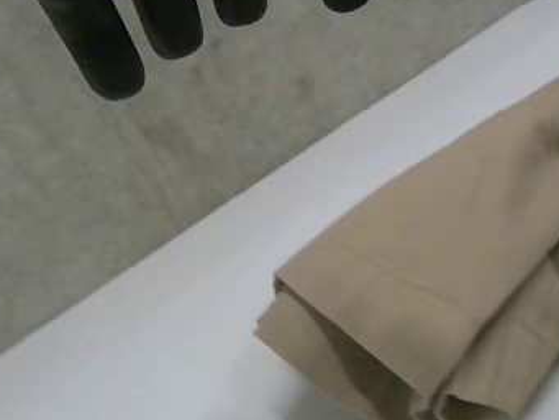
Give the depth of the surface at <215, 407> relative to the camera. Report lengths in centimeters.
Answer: 40.6
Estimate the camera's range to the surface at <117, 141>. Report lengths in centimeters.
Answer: 70.8
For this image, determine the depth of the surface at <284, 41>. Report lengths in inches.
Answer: 30.7
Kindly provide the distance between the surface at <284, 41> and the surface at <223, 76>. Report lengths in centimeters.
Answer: 9.0
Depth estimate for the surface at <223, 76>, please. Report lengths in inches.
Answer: 29.6
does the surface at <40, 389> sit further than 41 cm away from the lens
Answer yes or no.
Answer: yes
